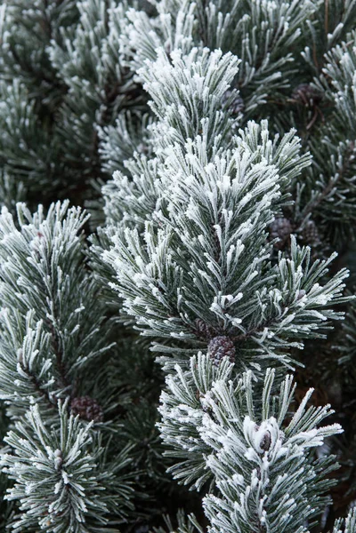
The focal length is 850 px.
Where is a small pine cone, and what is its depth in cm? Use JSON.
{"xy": [280, 231], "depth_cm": 82.3}
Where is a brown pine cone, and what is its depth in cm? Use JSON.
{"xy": [86, 409], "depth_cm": 81.9}
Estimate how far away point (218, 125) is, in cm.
76.3
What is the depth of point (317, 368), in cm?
87.4
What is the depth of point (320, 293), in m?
0.701
